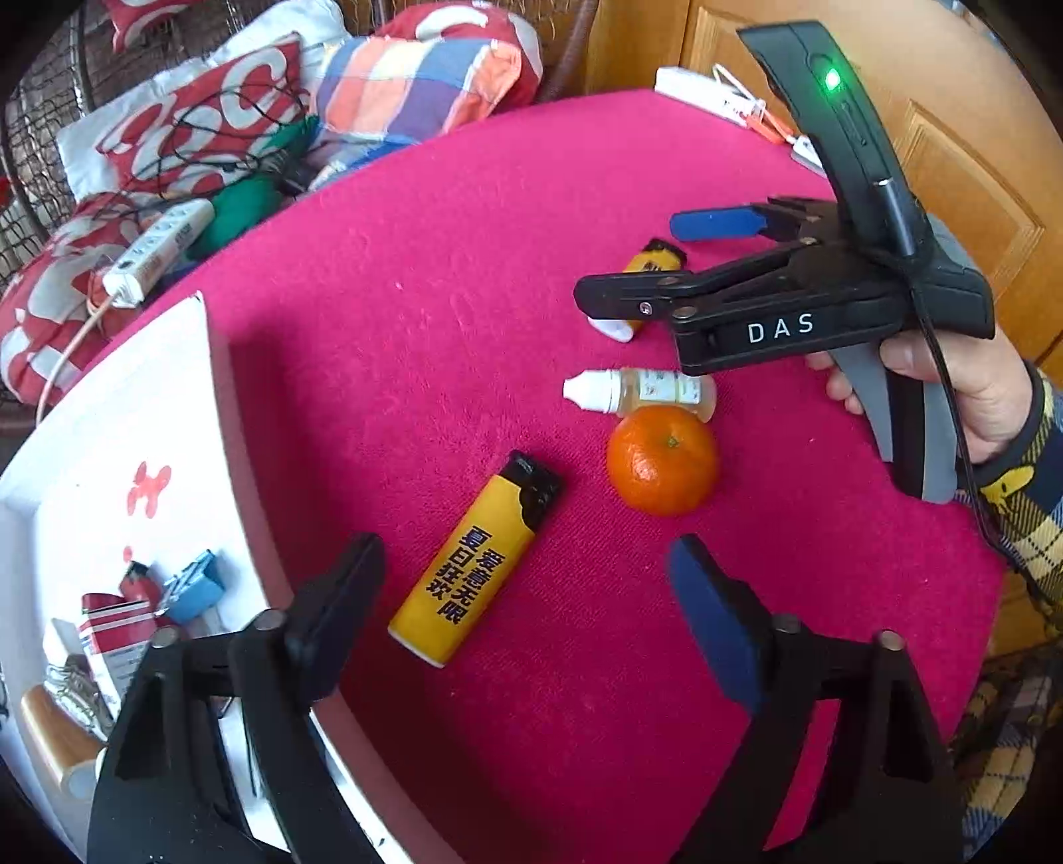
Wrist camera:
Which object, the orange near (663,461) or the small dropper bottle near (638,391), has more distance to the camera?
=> The small dropper bottle.
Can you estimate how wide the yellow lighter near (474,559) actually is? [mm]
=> About 24 millimeters.
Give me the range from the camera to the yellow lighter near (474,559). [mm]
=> About 129 millimeters.
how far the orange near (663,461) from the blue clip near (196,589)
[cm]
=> About 18.2 centimeters.
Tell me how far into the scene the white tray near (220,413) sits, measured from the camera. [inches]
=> About 4.9 inches.
